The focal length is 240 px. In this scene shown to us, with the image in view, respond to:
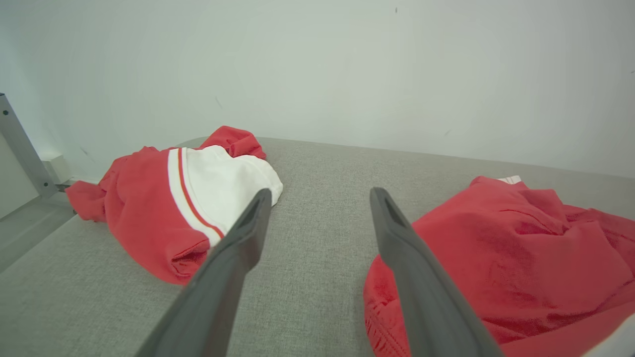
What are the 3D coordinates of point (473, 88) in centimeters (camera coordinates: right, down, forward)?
(35.8, -23.6, 54.6)

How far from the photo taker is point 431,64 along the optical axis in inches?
20.83

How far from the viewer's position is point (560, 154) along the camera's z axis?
1.977 ft

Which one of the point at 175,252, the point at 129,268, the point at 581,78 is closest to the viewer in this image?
the point at 175,252

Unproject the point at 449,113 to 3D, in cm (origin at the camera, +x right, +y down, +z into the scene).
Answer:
(31.8, -18.7, 57.9)

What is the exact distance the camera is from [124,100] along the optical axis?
0.629m

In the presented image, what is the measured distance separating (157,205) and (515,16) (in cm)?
71.3

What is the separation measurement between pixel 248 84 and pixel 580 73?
76.8 cm

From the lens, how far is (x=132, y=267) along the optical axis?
0.210 meters

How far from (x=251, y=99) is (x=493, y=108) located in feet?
1.942

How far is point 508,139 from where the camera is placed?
1.957 ft

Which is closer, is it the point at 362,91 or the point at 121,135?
the point at 362,91

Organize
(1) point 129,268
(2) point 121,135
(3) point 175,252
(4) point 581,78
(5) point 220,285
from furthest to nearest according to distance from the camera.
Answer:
(2) point 121,135 → (4) point 581,78 → (1) point 129,268 → (3) point 175,252 → (5) point 220,285

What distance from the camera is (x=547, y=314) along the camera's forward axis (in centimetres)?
16.0

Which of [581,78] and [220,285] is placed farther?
[581,78]

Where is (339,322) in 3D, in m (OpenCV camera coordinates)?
(0.015, 0.102, 0.181)

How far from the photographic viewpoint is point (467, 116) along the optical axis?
0.579 m

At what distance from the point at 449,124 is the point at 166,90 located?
2.390ft

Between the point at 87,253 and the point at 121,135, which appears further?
the point at 121,135

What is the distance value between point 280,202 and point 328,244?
3.34 inches

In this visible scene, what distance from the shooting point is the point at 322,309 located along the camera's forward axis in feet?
0.617

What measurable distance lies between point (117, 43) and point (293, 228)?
68.7 cm

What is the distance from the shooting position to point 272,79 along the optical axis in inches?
22.59
